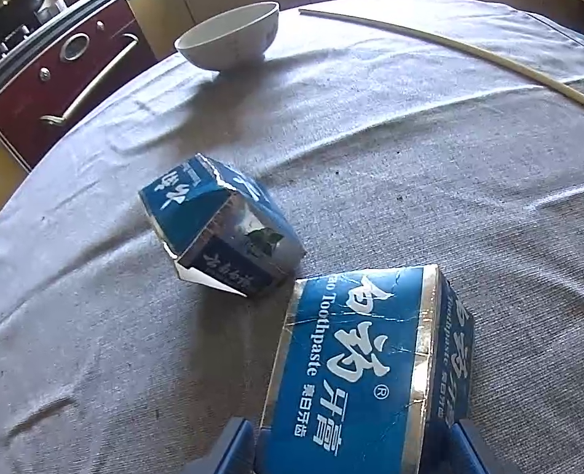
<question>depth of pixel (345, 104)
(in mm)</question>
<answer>Estimated at 284 mm.</answer>
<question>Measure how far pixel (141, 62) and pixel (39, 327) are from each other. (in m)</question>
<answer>They're about 0.893 m apart.</answer>
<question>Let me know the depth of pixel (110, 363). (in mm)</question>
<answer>Approximately 198 mm.</answer>
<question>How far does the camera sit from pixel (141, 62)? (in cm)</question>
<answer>90.8 cm.</answer>
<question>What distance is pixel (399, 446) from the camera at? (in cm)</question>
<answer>It's roughly 9.3 cm from the lens.</answer>
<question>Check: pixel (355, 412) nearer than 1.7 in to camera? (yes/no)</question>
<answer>No</answer>
